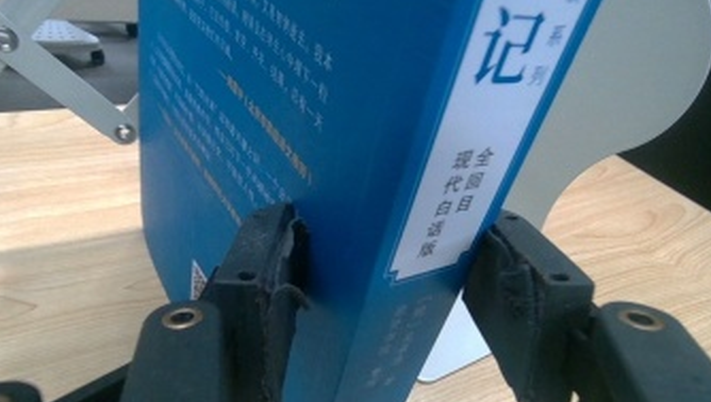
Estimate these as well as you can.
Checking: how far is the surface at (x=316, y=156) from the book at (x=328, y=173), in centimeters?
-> 0.5 centimetres
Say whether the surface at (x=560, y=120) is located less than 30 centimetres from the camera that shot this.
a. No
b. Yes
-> b
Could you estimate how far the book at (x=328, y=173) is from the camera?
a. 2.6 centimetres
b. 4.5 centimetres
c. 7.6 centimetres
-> c
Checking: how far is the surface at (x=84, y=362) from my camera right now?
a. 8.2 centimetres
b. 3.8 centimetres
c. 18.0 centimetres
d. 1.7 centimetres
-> c
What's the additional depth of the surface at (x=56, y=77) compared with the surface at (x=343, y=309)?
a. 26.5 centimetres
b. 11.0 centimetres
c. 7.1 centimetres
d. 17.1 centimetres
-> b
